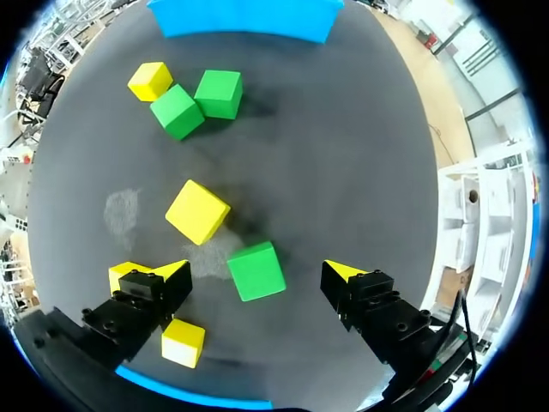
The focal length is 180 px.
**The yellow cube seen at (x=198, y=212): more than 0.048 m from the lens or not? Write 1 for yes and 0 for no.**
1

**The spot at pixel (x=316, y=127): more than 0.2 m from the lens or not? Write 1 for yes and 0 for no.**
0

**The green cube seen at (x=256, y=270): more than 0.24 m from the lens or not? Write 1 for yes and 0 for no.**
0

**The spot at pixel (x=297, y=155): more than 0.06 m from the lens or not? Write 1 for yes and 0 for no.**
1

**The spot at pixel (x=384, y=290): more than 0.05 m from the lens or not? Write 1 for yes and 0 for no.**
1

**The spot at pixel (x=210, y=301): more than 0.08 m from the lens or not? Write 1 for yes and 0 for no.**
1

